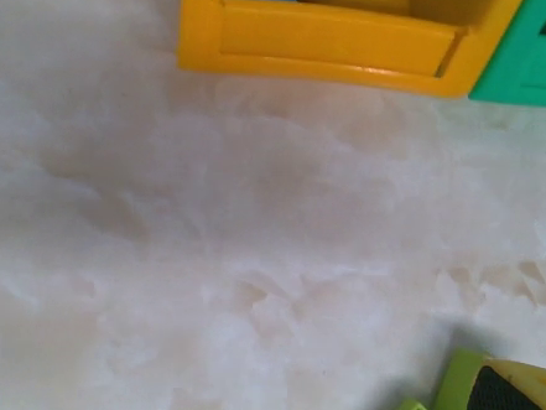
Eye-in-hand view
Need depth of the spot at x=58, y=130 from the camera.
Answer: 192 millimeters or so.
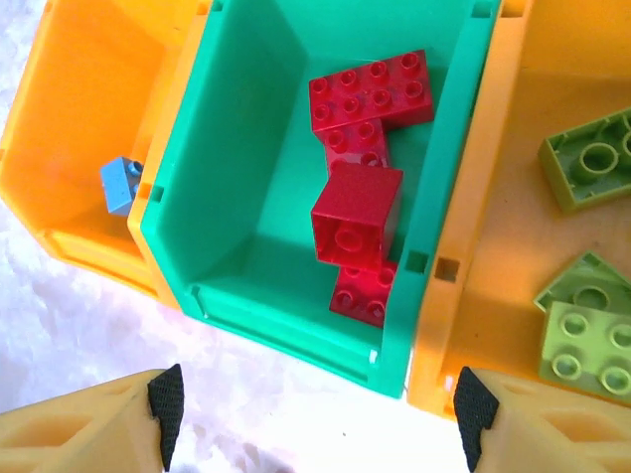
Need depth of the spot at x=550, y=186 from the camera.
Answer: 184 millimeters or so.
